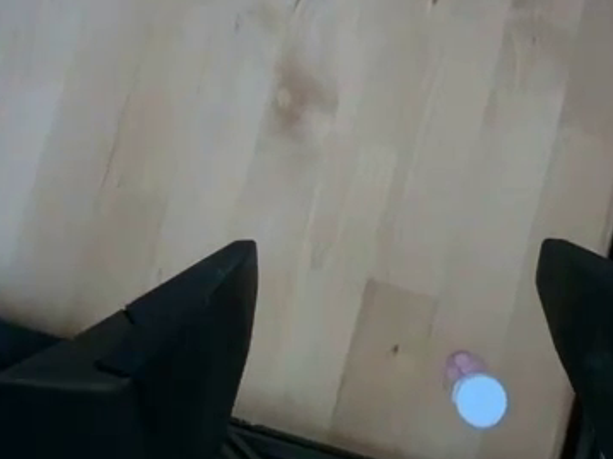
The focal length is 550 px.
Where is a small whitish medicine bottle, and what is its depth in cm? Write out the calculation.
Pixel: (478, 395)
Edges: (455, 404), (491, 375)
Apparent span = sqrt((491 - 455)^2 + (404 - 375)^2) = 46 px
True span: about 2.5 cm
Depth = focal length * true span / apparent span = 550 * 2.5 / 46 = 29.9 cm
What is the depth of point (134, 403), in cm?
6.0
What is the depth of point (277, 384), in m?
0.362
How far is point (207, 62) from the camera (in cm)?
37.9
